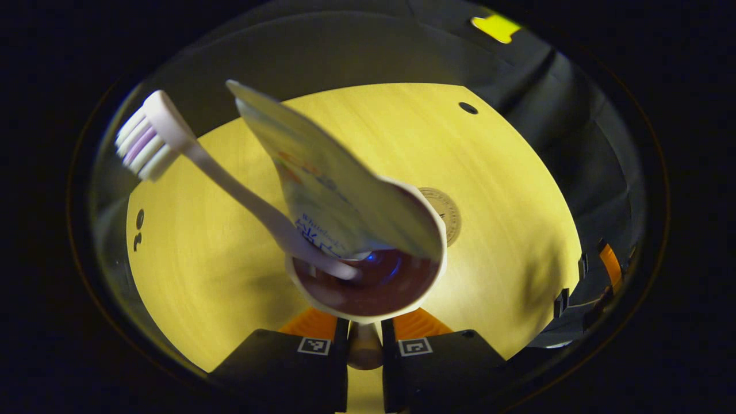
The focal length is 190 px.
Q: the coaster near <445, 209> or the surface at <442, 83> nearer to camera
A: coaster near <445, 209>
Q: the surface at <227, 113> or the surface at <483, 269> nearer to camera
A: surface at <483, 269>
Q: the surface at <406, 85> or the surface at <212, 198> nearer to camera
A: surface at <212, 198>
Q: Distance of the surface at <227, 154> from the lens? [cm] Round it. Leave out the unit.
A: 23
